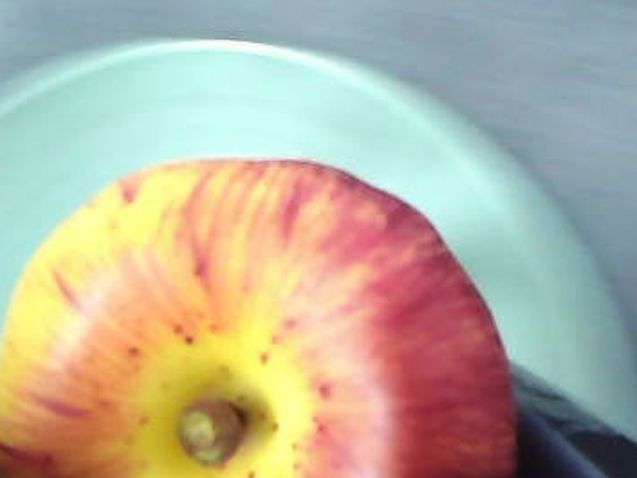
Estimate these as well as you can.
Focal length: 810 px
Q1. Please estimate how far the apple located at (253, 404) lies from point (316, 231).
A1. 2.1 centimeters.

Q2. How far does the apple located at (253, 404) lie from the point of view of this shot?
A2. 9.2 centimeters.

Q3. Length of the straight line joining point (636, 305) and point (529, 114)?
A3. 6.0 centimeters.

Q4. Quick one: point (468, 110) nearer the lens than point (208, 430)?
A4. No.

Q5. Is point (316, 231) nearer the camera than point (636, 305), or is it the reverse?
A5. Point (316, 231).

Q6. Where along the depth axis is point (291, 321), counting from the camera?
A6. 9.0 centimeters.

